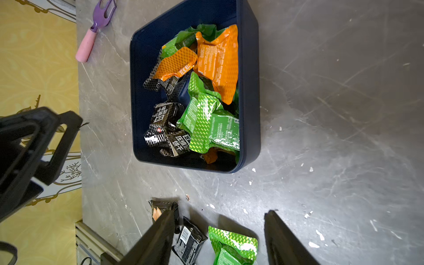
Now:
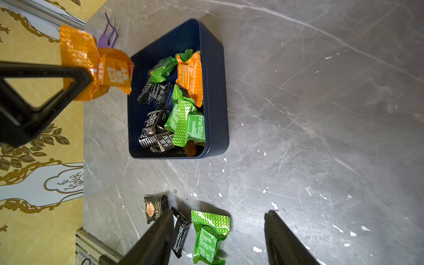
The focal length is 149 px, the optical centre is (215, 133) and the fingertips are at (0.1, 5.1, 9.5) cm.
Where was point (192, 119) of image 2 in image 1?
[218, 120]
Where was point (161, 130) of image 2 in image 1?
[173, 128]
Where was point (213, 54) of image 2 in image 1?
[250, 32]
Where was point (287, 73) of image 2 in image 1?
[356, 64]
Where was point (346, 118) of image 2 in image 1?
out of view
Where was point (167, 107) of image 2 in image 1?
[179, 99]
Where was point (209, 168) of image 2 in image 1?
[231, 178]
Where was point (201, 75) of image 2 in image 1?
[233, 61]
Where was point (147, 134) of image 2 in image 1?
[155, 131]
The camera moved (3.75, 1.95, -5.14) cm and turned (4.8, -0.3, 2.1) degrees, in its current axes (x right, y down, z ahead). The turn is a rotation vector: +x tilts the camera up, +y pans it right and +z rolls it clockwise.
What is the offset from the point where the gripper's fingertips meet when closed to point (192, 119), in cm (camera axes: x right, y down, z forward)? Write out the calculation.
Same point in image 1: (218, 120)
Lens distortion: small
Without the rotation = (218, 120) rotated by (-4.8, 0.3, -2.1) degrees = (219, 132)
Parallax in x = 219 − 192 = 27 px
Pixels from centre = 219 − 215 = 4 px
Depth = (focal length × move right − pixels from centre × move ahead) / parallax = (149 × 3.75 − 4 × (-5.14)) / 27 = (558.75 − (-20.56)) / 27 = 579.31 / 27 = 21.5 cm
Right of the camera ≈ -3.2 cm
Down from the camera ≈ -1.8 cm
Offset = (right, down, depth) − fingertips = (-3.2, -1.8, 21.5) − (0.1, 5.1, 9.5) = (-3.3, -6.9, 12.0) cm
Between the fingers? no
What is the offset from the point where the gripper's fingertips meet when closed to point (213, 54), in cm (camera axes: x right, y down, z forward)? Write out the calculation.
Same point in image 1: (250, 32)
Lens distortion: small
Without the rotation = (250, 32) rotated by (-4.8, 0.3, -2.1) degrees = (246, 48)
Parallax in x = 246 − 213 = 33 px
Pixels from centre = 246 − 215 = 31 px
Depth = (focal length × move right − pixels from centre × move ahead) / parallax = (149 × 3.75 − 31 × (-5.14)) / 33 = (558.75 − (-159.34)) / 33 = 718.09 / 33 = 21.8 cm
Right of the camera ≈ -0.2 cm
Down from the camera ≈ -10.8 cm
Offset = (right, down, depth) − fingertips = (-0.2, -10.8, 21.8) − (0.1, 5.1, 9.5) = (-0.3, -15.9, 12.3) cm
Between the fingers? no
